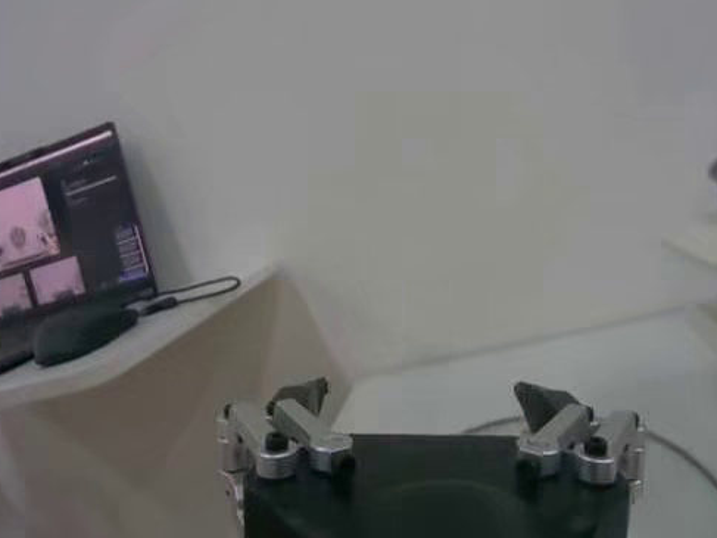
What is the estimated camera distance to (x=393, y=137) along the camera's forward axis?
62.9cm

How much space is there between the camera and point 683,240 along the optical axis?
27.9 cm

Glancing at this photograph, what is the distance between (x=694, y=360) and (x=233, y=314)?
0.60m

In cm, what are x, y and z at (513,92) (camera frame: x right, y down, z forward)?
(18.7, -21.3, 57.4)

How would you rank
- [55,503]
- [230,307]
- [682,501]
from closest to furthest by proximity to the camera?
[682,501] < [230,307] < [55,503]

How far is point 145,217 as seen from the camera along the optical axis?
0.76 m

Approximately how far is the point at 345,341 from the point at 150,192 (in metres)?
0.36

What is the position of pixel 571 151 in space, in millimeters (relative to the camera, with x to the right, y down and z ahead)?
(259, -143, 569)

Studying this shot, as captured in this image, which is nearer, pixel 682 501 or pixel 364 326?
pixel 682 501

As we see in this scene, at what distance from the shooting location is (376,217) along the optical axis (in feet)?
2.17

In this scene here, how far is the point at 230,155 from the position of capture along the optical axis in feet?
2.30

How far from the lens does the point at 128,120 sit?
0.73 metres

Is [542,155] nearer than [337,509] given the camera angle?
No

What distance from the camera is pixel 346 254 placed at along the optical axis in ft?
2.24

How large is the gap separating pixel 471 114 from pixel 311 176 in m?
0.23

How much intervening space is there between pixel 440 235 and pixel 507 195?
99 millimetres

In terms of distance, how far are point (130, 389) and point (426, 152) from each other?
61.9 cm

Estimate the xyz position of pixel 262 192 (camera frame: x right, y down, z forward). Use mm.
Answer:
(-133, -107, 699)

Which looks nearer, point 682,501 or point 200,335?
point 682,501

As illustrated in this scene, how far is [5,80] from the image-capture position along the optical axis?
777mm

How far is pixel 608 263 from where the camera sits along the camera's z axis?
0.58 meters

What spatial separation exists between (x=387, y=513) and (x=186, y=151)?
681 millimetres

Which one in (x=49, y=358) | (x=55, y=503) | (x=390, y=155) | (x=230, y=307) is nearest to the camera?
(x=49, y=358)
